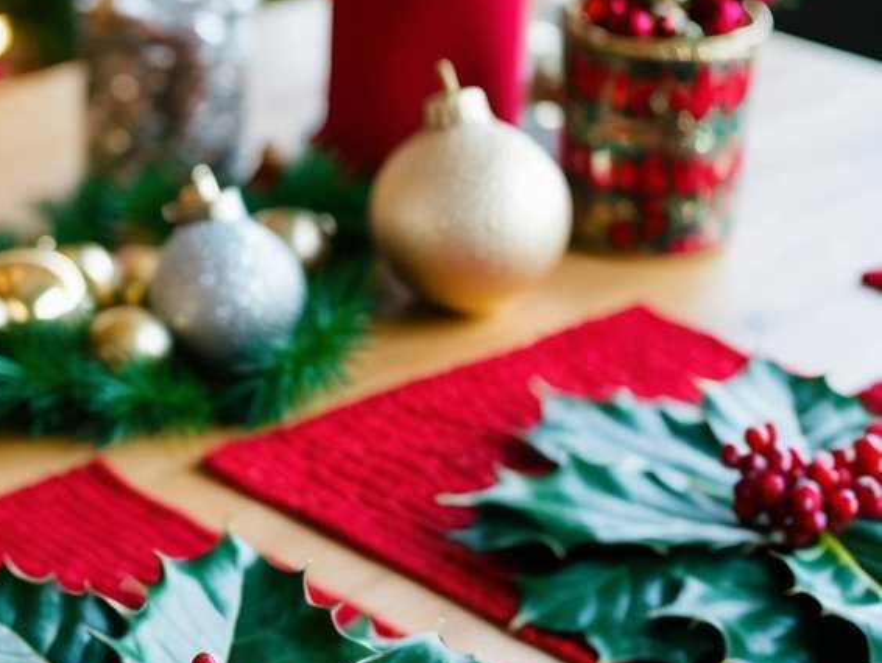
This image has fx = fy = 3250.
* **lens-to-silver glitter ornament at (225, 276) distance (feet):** 5
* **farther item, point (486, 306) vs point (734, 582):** point (486, 306)
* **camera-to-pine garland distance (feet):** 5
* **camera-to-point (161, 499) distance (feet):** 4
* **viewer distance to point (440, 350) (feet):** 5
